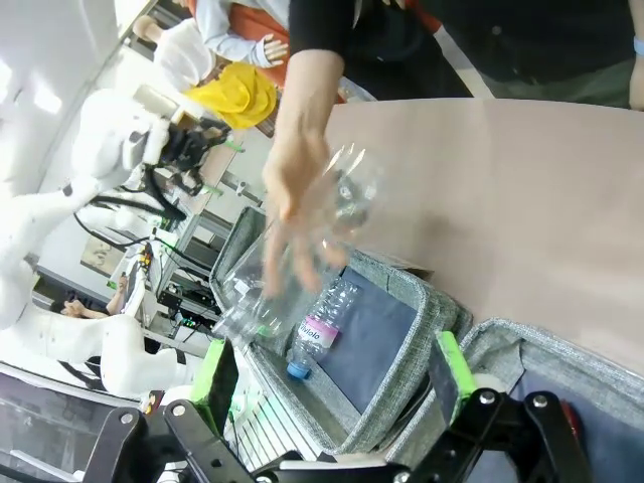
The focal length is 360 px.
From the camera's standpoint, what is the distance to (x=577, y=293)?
0.317m

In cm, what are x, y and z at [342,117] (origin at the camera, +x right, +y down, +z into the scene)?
(5.0, -33.7, 88.6)

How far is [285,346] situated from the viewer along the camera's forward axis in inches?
23.94

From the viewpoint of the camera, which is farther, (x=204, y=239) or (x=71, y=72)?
(x=71, y=72)

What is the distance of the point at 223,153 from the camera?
2.172 metres

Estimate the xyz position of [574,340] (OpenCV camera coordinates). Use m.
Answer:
(0.253, 0.091, 0.300)

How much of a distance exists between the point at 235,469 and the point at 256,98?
2.322 meters

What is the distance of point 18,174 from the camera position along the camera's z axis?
310.9cm

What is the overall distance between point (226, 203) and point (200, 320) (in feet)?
2.592

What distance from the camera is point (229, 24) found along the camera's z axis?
94.7 centimetres

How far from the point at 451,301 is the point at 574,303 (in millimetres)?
141

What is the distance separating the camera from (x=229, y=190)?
6.858 ft

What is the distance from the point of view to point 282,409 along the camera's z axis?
80.5 centimetres

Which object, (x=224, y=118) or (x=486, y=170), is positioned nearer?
(x=486, y=170)

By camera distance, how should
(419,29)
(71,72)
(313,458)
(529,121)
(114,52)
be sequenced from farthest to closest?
(114,52)
(71,72)
(419,29)
(313,458)
(529,121)

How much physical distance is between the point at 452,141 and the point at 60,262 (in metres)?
4.649

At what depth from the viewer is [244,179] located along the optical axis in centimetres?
210.7

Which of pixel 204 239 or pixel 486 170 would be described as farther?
pixel 204 239

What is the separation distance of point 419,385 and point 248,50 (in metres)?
0.995

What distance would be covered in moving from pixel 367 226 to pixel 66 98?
446.2cm

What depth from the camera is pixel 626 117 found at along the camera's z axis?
324 millimetres

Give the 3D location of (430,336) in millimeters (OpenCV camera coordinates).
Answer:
(112, 90, 364)

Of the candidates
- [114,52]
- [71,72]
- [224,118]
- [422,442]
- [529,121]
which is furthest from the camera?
[114,52]
